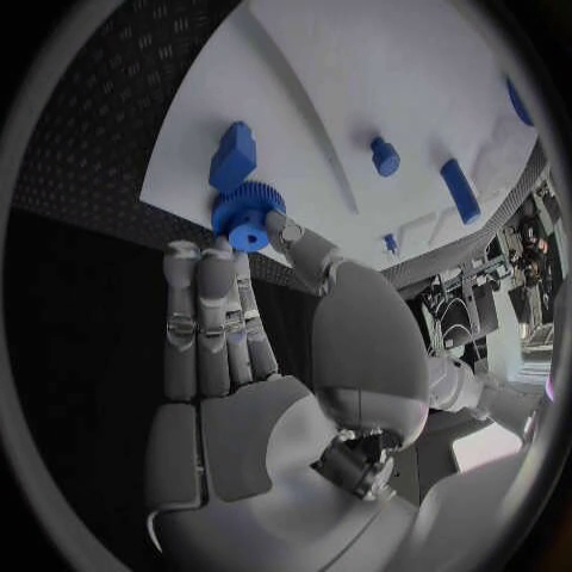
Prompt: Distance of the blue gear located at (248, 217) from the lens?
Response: roughly 10.3 cm

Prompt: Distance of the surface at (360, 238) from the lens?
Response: roughly 18.6 cm

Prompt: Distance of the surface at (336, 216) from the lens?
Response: roughly 14.2 cm

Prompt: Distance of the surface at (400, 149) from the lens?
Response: roughly 6.9 cm

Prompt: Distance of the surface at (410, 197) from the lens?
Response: roughly 11.1 cm

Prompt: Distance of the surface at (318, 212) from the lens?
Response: roughly 13.6 cm

